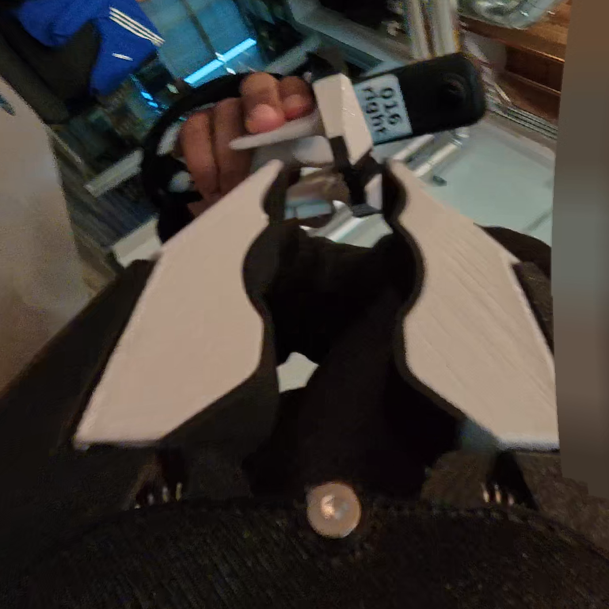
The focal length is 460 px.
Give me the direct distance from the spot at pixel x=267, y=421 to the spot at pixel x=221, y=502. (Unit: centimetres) 2.5 cm or so.
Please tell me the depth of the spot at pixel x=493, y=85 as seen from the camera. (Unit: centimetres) It's roughly 287.8 cm from the lens.
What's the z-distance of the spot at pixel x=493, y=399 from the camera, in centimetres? About 7.0 cm from the camera.
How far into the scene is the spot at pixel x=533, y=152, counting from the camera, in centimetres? Estimated at 292.2 cm.
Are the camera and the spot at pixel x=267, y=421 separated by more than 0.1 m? No
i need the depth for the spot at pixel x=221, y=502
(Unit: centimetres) Maybe 5.9 cm.
